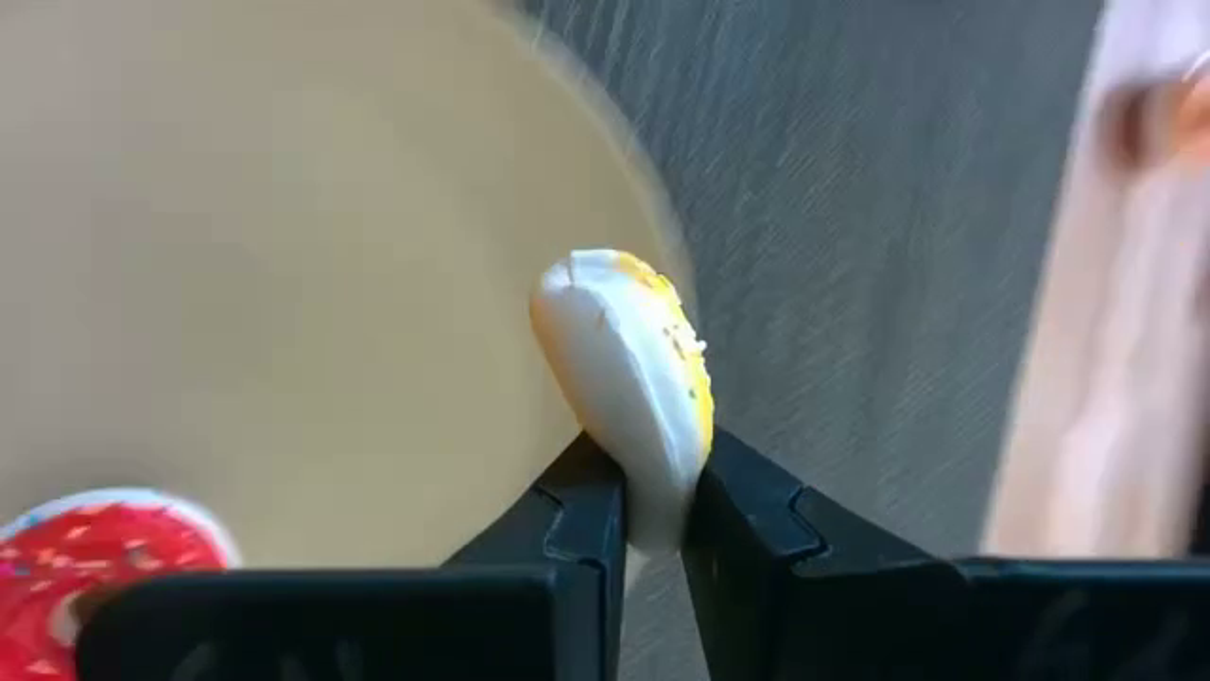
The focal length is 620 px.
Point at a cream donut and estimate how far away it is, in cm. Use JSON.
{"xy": [619, 343], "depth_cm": 8.1}
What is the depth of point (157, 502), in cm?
13.7
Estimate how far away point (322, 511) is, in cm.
15.4
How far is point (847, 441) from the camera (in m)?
0.236
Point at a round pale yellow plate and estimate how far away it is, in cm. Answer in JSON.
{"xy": [309, 173], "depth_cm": 14.5}
